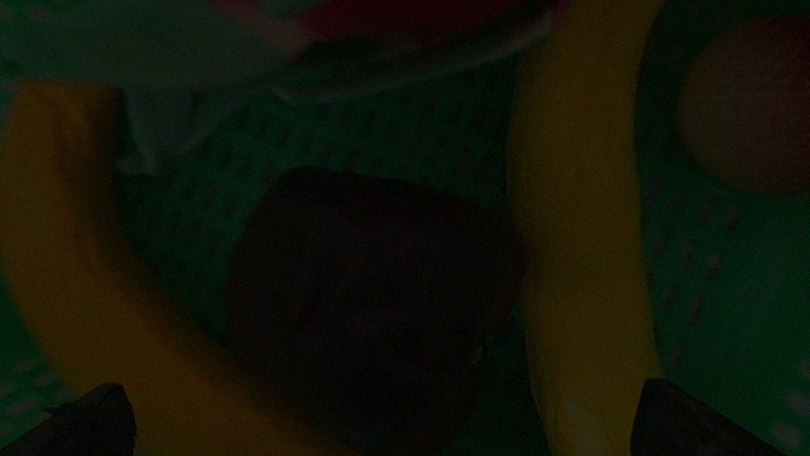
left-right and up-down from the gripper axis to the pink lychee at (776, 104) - 7.7 centimeters right and 3.2 centimeters up.
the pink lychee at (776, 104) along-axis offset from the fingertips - 5.0 centimeters.
